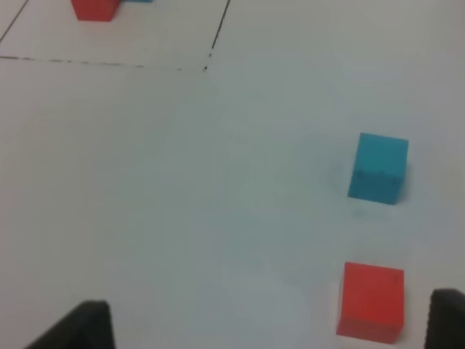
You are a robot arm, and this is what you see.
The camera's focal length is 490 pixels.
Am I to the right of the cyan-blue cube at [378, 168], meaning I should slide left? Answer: Nope.
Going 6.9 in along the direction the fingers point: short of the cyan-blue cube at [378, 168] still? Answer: Yep.
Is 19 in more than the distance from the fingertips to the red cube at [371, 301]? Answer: Yep.
